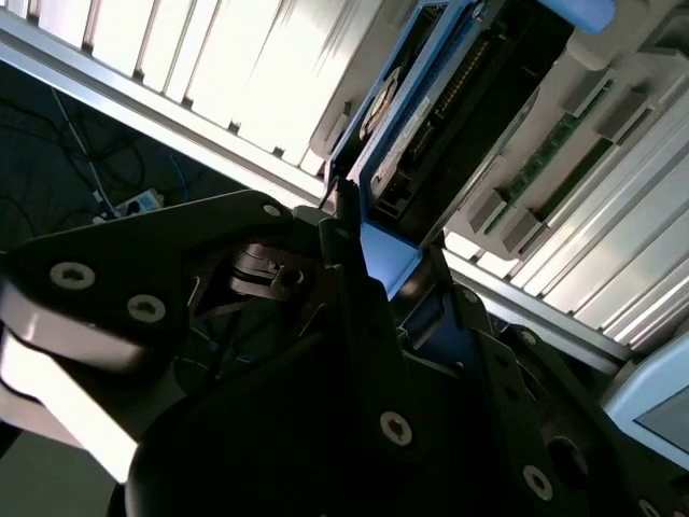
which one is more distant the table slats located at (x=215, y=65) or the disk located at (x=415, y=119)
the table slats
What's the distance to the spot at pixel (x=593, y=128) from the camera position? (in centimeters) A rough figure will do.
~32 cm
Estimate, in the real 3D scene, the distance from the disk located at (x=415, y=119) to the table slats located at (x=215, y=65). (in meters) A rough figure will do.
~0.24 m
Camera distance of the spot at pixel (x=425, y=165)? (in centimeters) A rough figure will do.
~13 cm
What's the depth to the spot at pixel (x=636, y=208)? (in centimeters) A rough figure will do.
~36 cm
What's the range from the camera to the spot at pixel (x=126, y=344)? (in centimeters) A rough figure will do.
~6 cm
